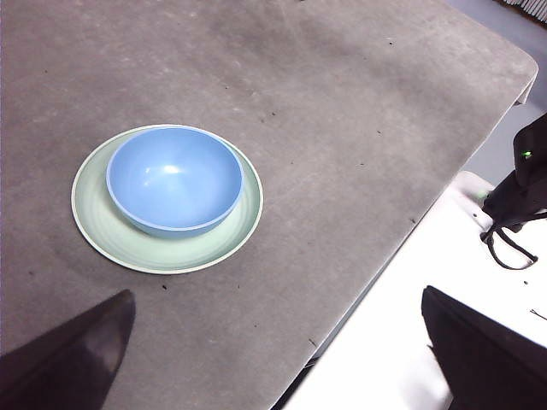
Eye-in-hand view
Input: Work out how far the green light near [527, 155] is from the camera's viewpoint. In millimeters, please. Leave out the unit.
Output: 467
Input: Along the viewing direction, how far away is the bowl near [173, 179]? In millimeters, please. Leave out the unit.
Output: 456
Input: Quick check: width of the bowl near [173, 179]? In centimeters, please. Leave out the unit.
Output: 14.1
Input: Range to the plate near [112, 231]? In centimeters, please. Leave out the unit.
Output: 40.6
